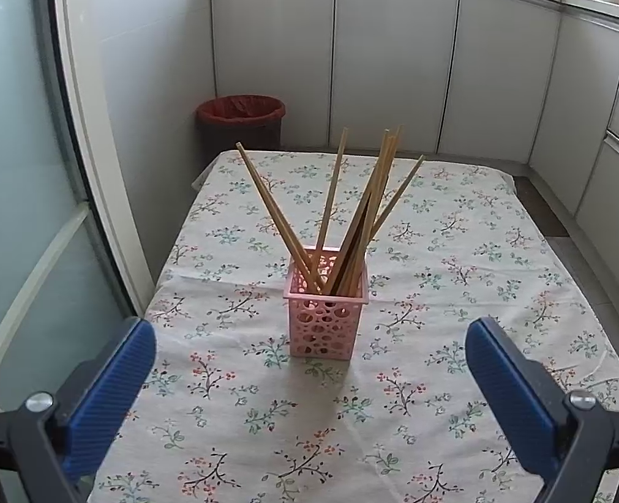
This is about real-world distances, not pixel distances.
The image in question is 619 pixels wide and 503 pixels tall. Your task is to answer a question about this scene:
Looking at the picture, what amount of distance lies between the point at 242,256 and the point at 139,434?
28.1 cm

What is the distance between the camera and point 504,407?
76 millimetres

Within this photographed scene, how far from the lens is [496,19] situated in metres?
0.95

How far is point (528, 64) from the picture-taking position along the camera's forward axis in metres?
1.03

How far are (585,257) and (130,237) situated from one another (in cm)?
124.0

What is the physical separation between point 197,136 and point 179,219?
271 mm

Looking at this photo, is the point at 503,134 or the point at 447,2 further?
the point at 503,134

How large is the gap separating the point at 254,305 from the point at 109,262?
19.7cm

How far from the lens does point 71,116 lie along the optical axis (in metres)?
0.32

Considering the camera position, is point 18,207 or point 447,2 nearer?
point 18,207

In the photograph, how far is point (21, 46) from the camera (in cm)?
22.8

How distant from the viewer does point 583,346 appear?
1.272 ft

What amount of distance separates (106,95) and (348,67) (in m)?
0.80

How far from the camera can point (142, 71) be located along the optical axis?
0.67 metres

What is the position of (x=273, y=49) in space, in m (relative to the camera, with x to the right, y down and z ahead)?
(-0.117, -0.644, 1.079)

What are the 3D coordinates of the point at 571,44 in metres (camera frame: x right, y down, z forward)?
(0.878, -0.658, 0.882)

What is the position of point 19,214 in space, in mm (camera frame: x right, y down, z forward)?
(-270, -27, 274)

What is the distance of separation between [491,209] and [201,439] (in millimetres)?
584

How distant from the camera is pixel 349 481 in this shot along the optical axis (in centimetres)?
29.3

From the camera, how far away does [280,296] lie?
0.47 metres

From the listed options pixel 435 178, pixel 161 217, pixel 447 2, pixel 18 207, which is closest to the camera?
pixel 18 207

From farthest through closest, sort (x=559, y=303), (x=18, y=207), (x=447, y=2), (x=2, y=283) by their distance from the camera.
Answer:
(x=447, y=2) > (x=559, y=303) > (x=18, y=207) > (x=2, y=283)
